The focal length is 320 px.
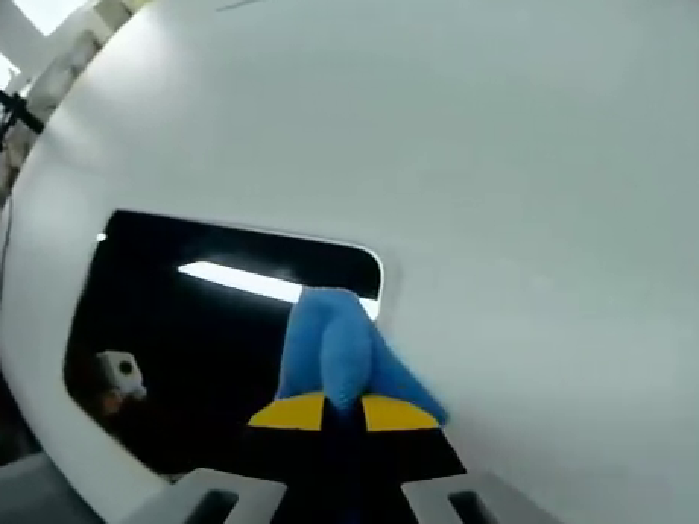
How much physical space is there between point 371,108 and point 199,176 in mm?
127

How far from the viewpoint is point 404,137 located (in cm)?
17.6

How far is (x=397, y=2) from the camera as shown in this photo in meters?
0.23

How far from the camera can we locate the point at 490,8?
0.684ft

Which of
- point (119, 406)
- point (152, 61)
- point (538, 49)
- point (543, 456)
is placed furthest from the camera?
point (152, 61)

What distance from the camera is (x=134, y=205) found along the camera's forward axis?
8.35 inches

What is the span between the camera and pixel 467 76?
0.602 ft

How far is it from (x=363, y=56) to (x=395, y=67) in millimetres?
31

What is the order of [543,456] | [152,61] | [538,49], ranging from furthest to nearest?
1. [152,61]
2. [538,49]
3. [543,456]

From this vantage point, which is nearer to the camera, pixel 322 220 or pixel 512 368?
pixel 512 368

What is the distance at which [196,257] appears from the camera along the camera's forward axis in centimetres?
17.5

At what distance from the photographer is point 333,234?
0.542 feet

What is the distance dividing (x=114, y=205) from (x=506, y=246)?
292 mm

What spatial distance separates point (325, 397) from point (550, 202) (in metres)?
0.14

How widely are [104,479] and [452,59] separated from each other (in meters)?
0.40

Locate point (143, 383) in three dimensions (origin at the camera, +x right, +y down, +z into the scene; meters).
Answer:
(-0.123, 0.076, 0.155)

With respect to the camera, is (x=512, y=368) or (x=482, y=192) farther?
(x=482, y=192)

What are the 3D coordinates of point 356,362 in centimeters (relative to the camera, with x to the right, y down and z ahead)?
(0.3, 3.6, 11.2)

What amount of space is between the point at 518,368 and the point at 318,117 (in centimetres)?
18.7

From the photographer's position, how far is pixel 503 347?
13.0cm

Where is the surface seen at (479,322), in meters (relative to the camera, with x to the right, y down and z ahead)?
(0.059, 0.028, 0.136)

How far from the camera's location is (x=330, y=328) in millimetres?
124

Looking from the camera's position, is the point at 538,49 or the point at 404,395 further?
the point at 538,49
